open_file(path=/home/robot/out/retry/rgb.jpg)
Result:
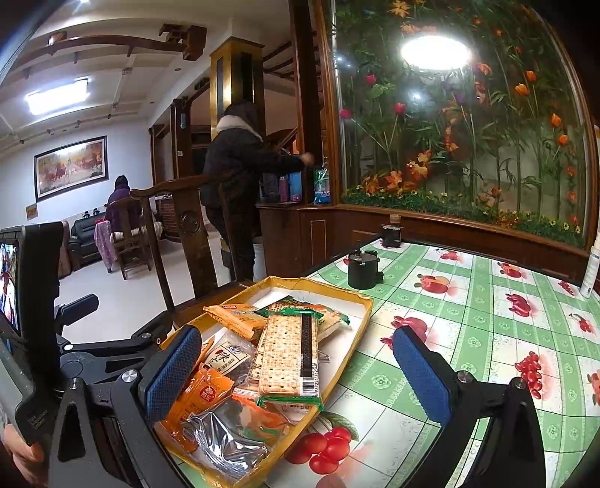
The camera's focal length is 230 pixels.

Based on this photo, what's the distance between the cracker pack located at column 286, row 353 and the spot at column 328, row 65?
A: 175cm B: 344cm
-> A
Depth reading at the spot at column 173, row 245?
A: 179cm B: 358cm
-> B
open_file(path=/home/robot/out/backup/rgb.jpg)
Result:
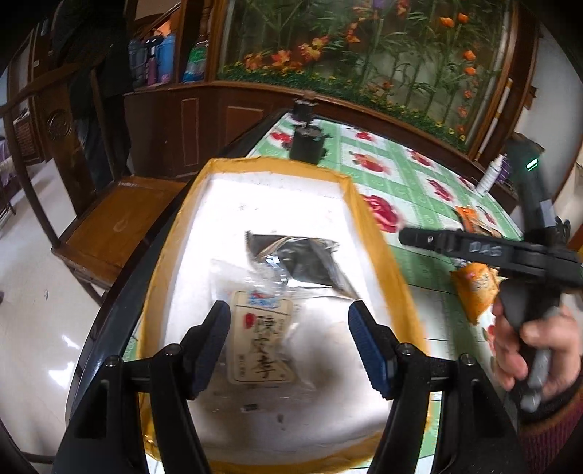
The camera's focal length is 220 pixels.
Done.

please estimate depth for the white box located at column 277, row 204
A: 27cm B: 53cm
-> A
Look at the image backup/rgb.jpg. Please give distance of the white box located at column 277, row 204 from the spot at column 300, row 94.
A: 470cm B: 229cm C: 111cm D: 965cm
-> C
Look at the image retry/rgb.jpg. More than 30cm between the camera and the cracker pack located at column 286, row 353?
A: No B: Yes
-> A
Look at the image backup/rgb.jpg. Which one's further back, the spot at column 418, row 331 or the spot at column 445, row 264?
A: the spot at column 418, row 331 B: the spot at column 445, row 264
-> B
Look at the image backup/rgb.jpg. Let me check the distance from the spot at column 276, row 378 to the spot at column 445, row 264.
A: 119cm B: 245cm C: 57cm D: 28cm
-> D
